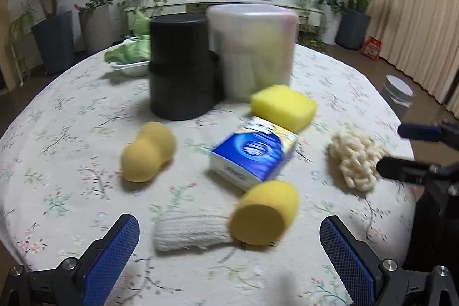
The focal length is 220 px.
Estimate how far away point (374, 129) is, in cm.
26.6
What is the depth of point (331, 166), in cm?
21.0
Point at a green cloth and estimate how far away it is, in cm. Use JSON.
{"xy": [131, 51], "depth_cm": 30.0}
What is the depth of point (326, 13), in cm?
192.3
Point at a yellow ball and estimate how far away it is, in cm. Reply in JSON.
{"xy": [264, 212], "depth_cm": 13.3}
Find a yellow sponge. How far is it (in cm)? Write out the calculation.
Location: (286, 107)
Edge pixels: (255, 93), (312, 119)
Span in the image = √((312 − 255)² + (119 − 93)²) = 63 px
Physical span ≈ 7.4 cm
Distance = focal length × physical span ÷ span in the image = 220 × 7.4 ÷ 63 = 25.8 cm
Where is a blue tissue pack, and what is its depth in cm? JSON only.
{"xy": [252, 156], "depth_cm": 17.8}
